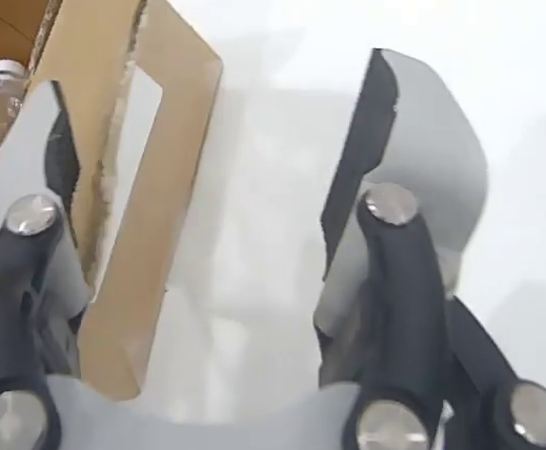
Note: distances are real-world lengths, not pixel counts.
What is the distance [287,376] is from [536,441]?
22.9 centimetres

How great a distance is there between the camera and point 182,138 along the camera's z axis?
32.7 cm

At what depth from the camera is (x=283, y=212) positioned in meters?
0.32

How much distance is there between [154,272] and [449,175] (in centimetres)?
25.8

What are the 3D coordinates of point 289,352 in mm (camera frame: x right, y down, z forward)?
(6, 69, 303)

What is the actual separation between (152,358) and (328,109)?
0.622ft

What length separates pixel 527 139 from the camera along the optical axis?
27.9cm

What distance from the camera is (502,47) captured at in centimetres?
29.1

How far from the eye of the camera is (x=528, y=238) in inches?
10.68

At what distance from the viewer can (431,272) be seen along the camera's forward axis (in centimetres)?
8.3

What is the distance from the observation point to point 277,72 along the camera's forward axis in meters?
0.34

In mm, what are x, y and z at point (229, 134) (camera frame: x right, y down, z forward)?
(-32, -60, 346)

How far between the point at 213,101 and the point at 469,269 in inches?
7.59

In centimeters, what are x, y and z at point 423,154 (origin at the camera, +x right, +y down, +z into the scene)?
(2.6, -1.2, 9.3)

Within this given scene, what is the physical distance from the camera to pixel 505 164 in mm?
281

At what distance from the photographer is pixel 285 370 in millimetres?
303
